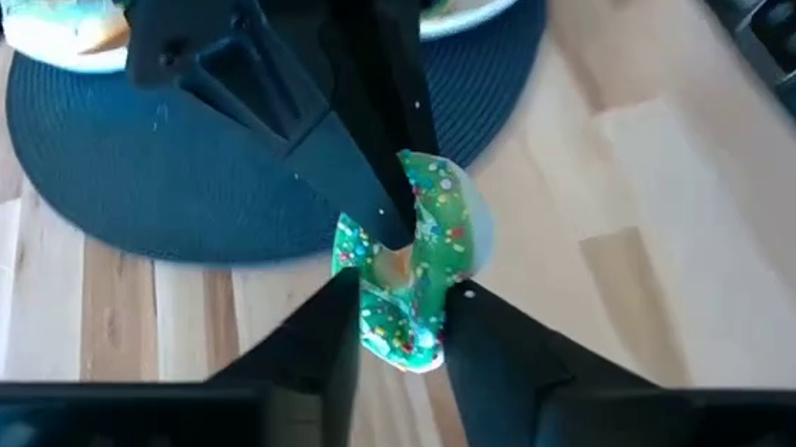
Compute the distance from the fingertips to the green donut at (416, 260).
0.008 m
